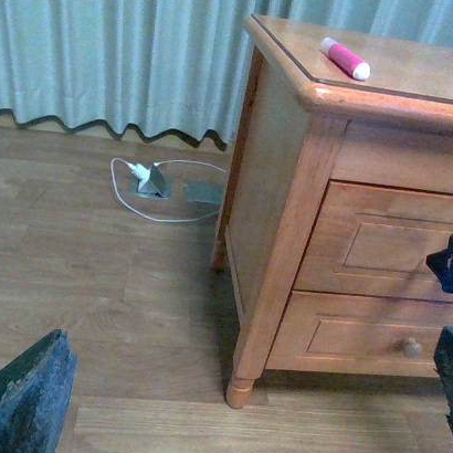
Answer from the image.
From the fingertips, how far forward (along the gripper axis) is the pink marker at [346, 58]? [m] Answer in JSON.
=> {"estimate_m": 0.391}
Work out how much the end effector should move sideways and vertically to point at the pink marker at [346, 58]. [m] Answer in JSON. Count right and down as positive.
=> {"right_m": 0.129, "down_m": -0.027}
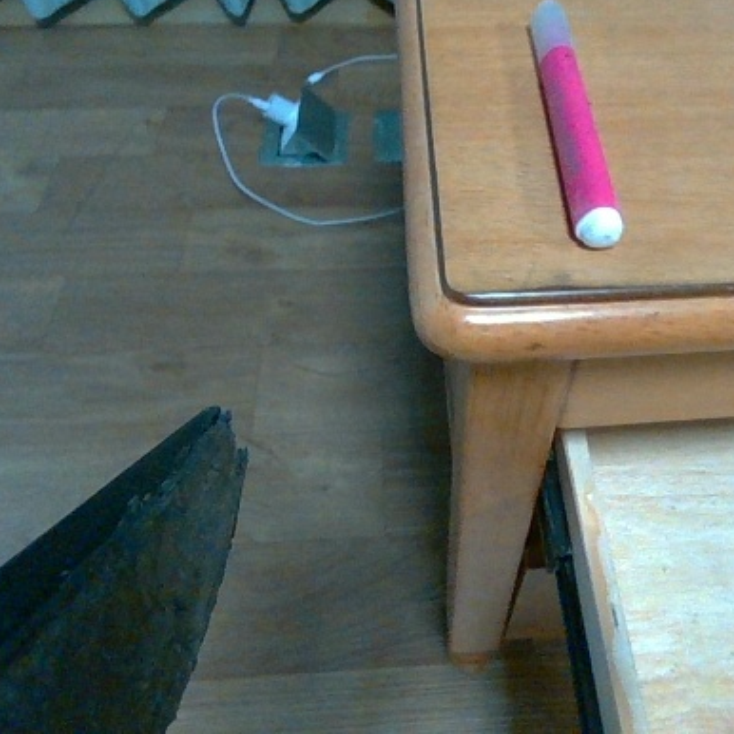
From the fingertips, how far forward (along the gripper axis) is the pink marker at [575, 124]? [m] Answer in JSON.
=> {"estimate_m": 0.181}
